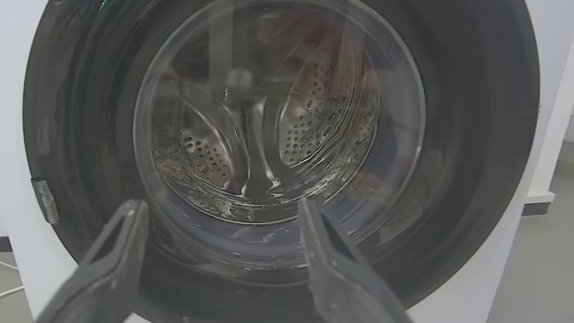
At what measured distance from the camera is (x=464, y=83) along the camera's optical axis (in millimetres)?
398

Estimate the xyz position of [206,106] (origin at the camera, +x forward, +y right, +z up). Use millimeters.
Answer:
(427, -90, 60)

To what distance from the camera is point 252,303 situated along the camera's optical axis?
1.456 ft

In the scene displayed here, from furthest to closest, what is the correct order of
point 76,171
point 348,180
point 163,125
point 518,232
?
point 518,232 > point 348,180 > point 163,125 > point 76,171

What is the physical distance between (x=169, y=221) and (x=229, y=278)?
0.10 meters

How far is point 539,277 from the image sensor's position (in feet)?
3.25

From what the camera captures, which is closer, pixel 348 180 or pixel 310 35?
pixel 310 35

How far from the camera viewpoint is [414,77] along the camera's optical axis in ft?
1.36

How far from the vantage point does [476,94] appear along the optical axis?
15.76 inches

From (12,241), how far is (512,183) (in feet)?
1.78

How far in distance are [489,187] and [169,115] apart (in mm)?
345

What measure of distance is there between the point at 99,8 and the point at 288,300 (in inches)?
14.22

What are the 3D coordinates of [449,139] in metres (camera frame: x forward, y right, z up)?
(0.422, 0.163, 0.022)

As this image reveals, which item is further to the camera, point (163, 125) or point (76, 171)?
point (163, 125)

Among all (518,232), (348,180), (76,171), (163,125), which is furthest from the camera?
(518,232)

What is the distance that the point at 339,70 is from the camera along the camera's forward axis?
0.44 m

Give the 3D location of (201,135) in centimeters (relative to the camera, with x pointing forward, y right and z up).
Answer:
(44.1, -9.9, 2.9)

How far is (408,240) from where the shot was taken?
0.45m

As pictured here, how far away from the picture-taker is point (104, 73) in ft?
1.12

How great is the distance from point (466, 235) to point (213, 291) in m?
0.29

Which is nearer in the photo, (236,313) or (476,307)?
(236,313)

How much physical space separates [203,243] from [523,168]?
1.149ft

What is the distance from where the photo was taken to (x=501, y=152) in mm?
419
